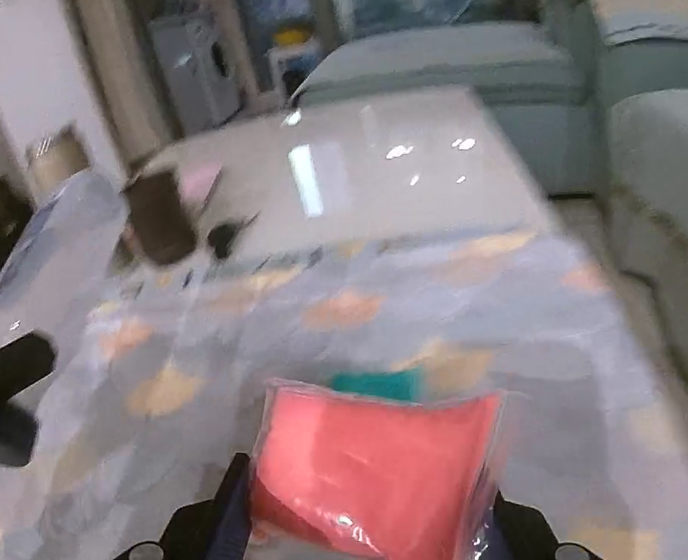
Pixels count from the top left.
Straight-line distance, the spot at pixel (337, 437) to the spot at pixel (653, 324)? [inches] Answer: Roughly 33.4 inches
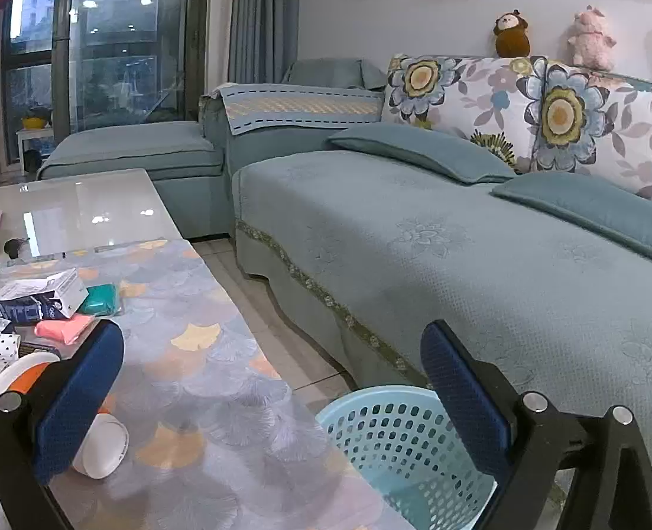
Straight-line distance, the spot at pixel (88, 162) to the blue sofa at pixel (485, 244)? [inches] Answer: Roughly 47.2 inches
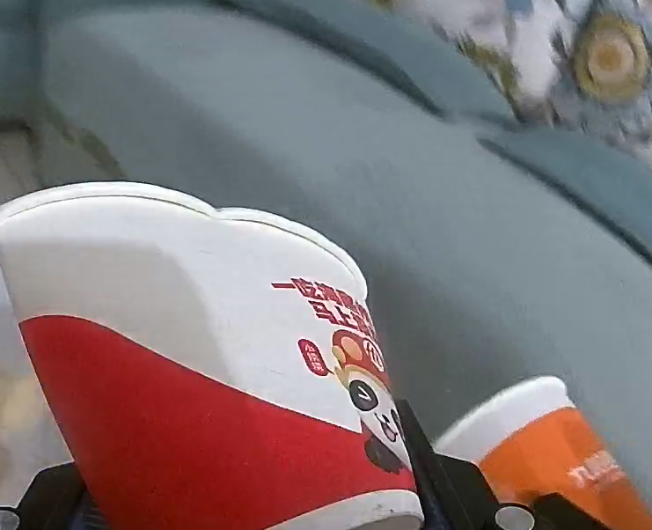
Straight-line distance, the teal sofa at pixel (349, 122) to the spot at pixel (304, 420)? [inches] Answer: Roughly 25.1 inches
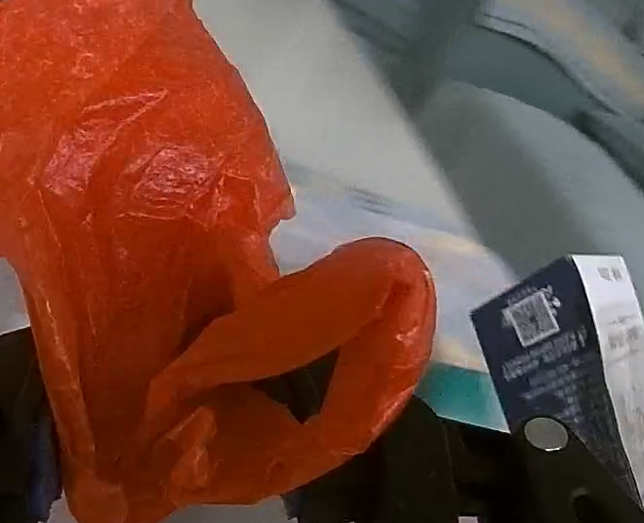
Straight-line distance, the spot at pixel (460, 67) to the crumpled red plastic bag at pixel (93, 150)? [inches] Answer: Roughly 42.6 inches
